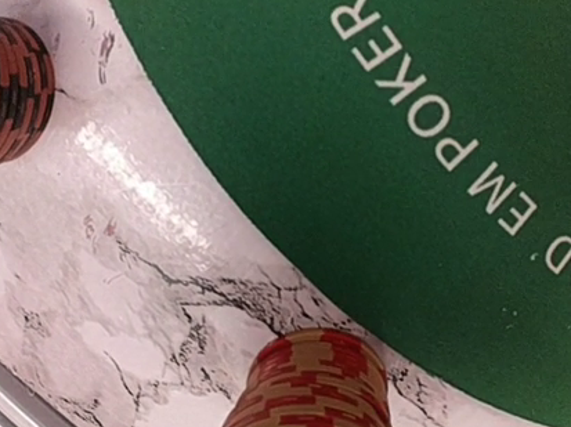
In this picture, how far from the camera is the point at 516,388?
4.9 inches
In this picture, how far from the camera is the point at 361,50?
4.1 inches
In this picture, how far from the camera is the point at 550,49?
3.9 inches
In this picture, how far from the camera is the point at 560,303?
4.6 inches
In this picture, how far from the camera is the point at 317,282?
4.6 inches
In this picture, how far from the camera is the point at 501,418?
5.1 inches
